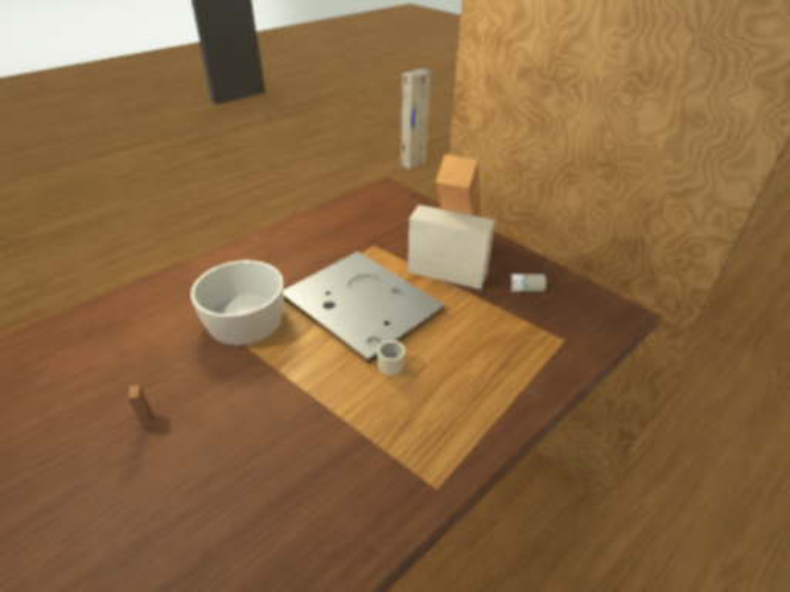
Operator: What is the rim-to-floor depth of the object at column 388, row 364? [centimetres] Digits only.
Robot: 2
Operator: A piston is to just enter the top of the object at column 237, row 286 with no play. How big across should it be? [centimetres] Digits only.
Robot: 11
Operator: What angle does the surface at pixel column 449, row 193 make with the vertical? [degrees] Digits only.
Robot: 32
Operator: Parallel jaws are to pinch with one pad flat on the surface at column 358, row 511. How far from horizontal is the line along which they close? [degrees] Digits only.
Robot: 90
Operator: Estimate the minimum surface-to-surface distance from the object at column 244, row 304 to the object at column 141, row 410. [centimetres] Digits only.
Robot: 12
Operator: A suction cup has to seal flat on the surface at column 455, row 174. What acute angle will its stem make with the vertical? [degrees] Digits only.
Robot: 32
